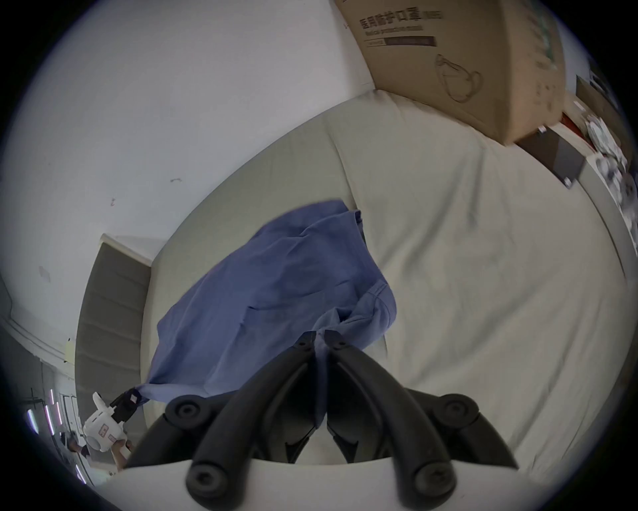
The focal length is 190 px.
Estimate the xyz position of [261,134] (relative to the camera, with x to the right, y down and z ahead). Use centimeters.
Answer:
(-22.4, -47.5, 62.0)

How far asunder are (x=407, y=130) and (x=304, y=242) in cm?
37.1

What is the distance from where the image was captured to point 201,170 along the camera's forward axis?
0.644 meters

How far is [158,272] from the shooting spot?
69.9 centimetres

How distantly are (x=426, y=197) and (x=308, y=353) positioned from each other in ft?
0.964

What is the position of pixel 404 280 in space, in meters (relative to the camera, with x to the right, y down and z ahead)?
(0.113, 0.033, 0.233)

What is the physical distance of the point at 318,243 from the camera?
0.943 feet

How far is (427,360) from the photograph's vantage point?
0.177 metres

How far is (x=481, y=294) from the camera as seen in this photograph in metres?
0.176

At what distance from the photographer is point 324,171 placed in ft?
1.336

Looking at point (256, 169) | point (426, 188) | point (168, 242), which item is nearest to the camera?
point (426, 188)

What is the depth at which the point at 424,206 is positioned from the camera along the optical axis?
0.263 m

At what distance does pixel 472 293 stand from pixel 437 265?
6.2 centimetres

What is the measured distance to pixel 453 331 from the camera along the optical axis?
17.7 cm

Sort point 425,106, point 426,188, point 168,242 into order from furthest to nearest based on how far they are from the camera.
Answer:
point 168,242 → point 425,106 → point 426,188

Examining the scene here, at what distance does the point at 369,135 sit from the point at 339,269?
1.201ft

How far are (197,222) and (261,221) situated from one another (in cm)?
41.2

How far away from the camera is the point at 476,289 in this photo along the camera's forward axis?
182mm

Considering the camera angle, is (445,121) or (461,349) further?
(445,121)

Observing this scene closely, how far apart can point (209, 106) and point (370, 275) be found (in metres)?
0.753

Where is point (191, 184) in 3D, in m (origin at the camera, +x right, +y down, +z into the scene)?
(-0.559, -0.314, 0.669)

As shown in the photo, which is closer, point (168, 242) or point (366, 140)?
point (366, 140)

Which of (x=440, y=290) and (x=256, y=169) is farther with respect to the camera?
(x=256, y=169)
